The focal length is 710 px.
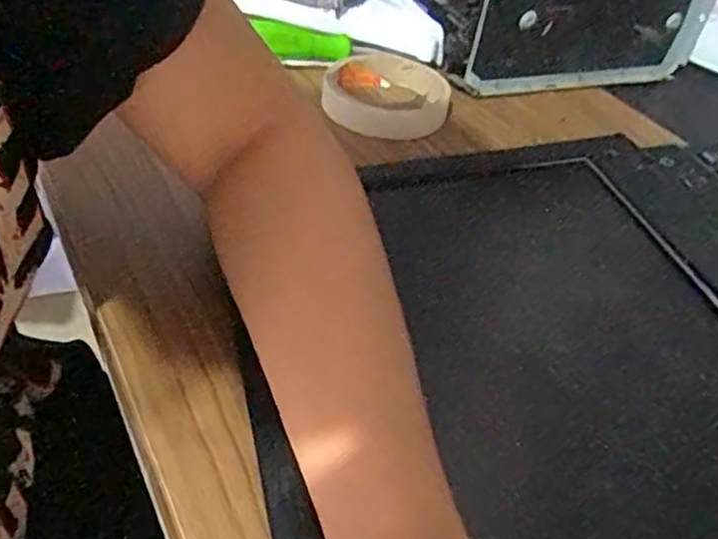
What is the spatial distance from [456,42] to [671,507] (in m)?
0.360

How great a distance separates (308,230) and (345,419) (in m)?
0.089

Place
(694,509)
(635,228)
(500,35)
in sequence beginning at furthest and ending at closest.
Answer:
(500,35) → (635,228) → (694,509)

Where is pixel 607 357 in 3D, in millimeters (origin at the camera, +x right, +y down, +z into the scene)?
(120, 43, 355)

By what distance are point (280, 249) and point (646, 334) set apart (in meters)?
0.186

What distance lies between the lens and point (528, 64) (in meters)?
0.547

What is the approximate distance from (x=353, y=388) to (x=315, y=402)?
14 millimetres

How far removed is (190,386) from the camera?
0.980ft

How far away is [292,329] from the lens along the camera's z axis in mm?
262

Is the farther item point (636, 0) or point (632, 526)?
point (636, 0)

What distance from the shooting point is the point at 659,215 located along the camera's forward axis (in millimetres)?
393

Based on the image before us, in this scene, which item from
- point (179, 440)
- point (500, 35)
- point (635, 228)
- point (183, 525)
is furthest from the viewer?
point (500, 35)

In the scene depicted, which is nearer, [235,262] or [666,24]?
[235,262]

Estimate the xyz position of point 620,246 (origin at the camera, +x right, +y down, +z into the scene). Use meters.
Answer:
(0.138, -0.013, 0.386)

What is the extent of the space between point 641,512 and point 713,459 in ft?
0.129

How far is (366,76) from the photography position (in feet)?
1.770

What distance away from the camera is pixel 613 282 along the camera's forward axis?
14.75 inches

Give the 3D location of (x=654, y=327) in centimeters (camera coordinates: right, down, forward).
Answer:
(14.2, 2.8, 35.3)

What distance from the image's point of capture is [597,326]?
36.9 cm

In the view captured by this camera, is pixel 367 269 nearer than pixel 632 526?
Yes

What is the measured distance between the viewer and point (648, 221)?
390mm

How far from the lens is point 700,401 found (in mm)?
325

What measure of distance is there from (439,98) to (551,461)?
26.8 centimetres
